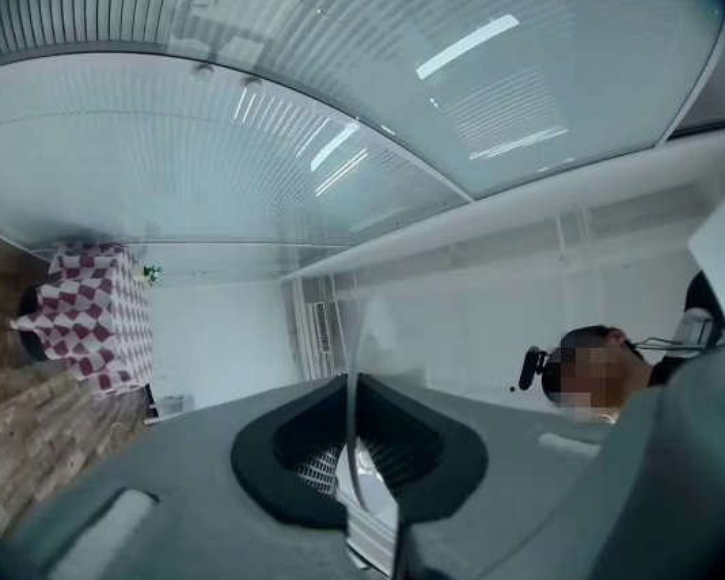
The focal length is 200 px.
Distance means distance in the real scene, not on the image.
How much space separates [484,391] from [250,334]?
12.153 feet

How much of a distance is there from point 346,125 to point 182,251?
1.43 meters

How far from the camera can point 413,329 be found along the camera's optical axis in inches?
110.33

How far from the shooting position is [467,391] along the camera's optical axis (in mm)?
2269

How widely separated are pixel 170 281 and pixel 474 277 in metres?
3.71

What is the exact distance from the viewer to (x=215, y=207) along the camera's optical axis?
0.74m

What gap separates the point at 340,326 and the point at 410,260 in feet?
6.28

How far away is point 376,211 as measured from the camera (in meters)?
1.16

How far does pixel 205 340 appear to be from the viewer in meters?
2.80

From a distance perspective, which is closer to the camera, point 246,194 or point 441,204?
point 246,194

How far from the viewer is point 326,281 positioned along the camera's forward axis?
12.907ft

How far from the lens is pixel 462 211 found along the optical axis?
1212 millimetres

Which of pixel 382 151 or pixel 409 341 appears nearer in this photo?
pixel 382 151

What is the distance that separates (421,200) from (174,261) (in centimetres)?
191.6

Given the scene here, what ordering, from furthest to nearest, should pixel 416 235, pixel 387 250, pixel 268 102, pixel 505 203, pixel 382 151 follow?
pixel 387 250 → pixel 416 235 → pixel 505 203 → pixel 382 151 → pixel 268 102

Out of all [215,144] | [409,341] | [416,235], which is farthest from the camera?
[409,341]

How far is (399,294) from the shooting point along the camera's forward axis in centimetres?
291.0

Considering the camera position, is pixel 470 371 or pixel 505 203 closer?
pixel 505 203

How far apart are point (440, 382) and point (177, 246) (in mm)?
3106

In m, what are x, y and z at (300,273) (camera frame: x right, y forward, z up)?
(-1.014, 3.245, 0.264)

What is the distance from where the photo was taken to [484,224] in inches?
63.03

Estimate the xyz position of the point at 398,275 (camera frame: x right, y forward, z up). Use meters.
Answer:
(0.521, 2.920, 0.215)

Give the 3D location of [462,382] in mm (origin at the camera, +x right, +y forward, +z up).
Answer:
(1251, 2320, -1165)
